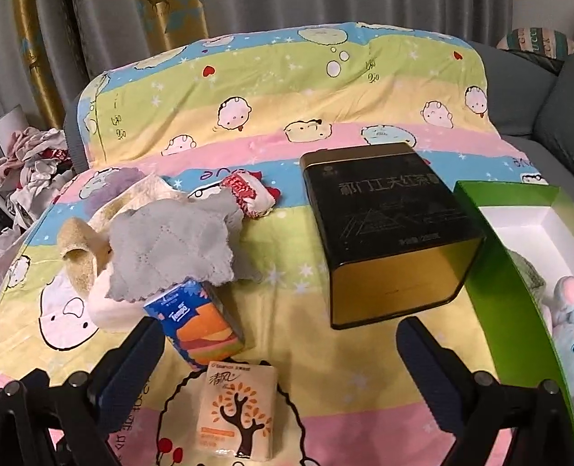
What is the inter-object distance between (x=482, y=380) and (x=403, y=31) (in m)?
0.692

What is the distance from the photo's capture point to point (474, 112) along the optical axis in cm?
49.1

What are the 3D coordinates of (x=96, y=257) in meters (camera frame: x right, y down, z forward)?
(-0.183, 0.022, 0.223)

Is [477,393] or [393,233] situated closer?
[477,393]

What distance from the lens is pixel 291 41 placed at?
1.578ft

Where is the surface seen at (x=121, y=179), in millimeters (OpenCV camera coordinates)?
(-258, -85, 377)

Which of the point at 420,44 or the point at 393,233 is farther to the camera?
the point at 420,44

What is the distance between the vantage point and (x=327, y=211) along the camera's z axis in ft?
0.651

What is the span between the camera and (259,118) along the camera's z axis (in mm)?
523

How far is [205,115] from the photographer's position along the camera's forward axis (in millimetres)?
518

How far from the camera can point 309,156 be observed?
10.25 inches

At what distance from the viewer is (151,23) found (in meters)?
0.665

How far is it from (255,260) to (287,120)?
1.118 feet

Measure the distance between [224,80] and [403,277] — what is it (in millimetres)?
498

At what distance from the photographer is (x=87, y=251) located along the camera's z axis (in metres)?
0.211

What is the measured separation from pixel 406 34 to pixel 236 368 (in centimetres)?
68.0
